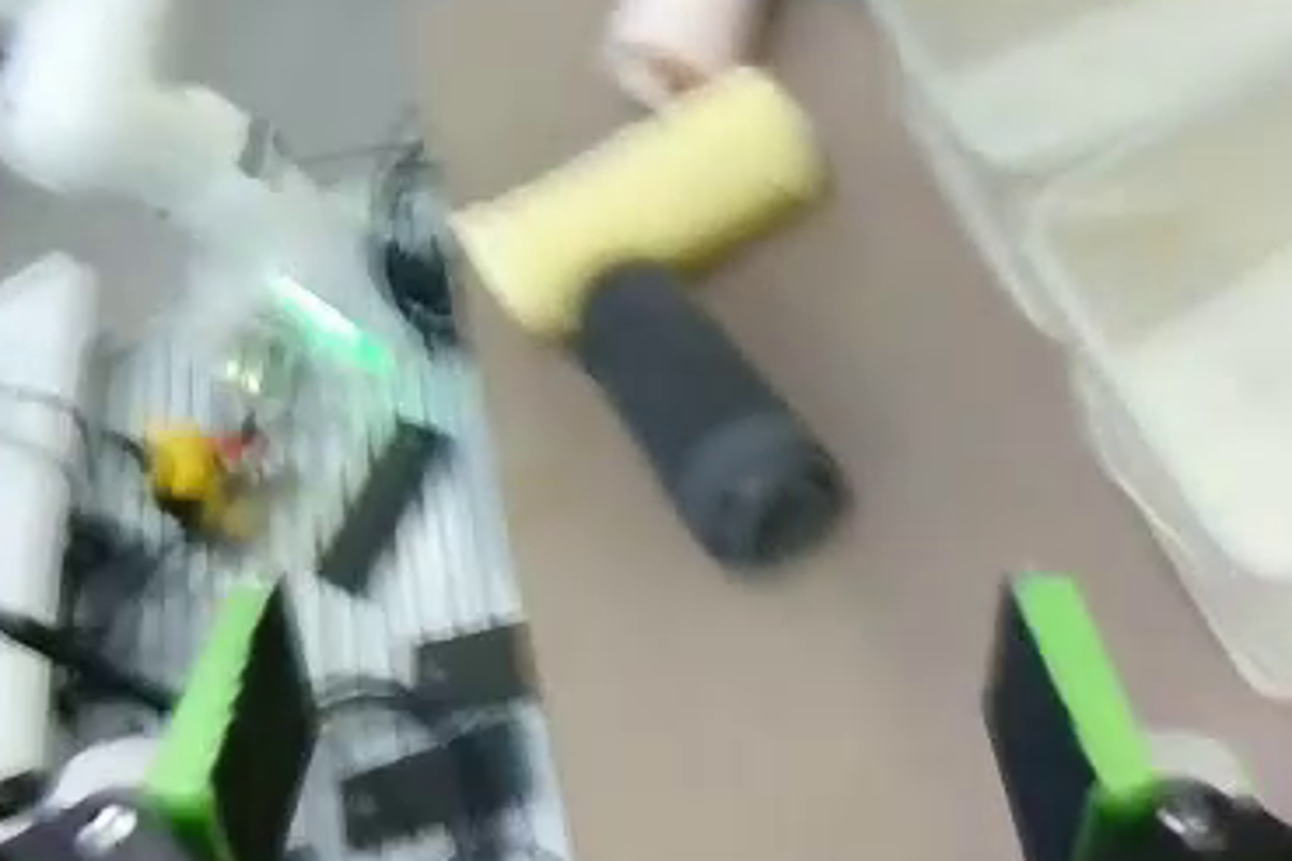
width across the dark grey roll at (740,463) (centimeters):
7.3
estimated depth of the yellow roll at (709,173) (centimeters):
76.0
